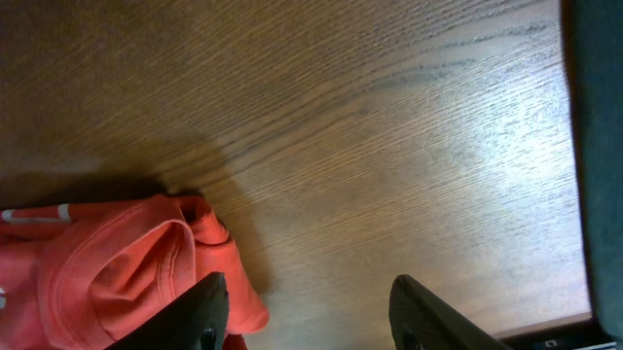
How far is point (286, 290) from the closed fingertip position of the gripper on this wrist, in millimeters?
205

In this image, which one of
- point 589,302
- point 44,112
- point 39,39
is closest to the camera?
point 39,39

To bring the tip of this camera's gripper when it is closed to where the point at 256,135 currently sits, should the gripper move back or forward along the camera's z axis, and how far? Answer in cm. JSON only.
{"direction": "forward", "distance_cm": 10.1}

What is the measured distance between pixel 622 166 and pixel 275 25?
228 millimetres

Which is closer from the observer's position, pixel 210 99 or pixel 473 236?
pixel 210 99

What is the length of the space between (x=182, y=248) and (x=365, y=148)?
14.5 centimetres

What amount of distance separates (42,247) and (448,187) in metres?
0.294

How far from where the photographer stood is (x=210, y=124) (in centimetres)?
19.1

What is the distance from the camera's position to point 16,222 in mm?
231

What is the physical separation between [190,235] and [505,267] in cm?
25.4

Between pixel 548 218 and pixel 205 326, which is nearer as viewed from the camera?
pixel 205 326

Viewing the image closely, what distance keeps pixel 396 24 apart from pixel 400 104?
4.3 centimetres

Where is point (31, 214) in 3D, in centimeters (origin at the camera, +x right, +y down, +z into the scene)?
(-20.3, 3.0, 22.9)

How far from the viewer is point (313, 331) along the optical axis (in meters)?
0.325

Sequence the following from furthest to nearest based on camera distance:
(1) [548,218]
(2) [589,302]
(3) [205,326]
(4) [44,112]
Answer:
1. (2) [589,302]
2. (1) [548,218]
3. (4) [44,112]
4. (3) [205,326]

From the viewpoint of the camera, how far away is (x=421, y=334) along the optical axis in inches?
2.86

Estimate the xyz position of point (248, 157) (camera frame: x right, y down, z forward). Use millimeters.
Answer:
(-39, -11, 205)

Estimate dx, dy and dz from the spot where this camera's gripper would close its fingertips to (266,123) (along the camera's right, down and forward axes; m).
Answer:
(-0.025, -0.065, 0.096)

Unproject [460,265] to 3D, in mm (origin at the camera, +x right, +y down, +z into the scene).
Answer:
(127, 77, 263)

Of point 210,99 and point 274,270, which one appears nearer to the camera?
point 210,99

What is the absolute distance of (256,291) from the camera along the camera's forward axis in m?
0.288

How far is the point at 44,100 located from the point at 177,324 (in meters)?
0.192

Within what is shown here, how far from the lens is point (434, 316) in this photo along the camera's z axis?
6.6 centimetres

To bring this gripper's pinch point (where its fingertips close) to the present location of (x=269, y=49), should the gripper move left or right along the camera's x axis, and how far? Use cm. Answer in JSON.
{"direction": "left", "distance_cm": 2.1}

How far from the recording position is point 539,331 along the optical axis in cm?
32.0

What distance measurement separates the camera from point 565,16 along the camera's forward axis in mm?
154

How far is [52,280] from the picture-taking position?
0.722 ft
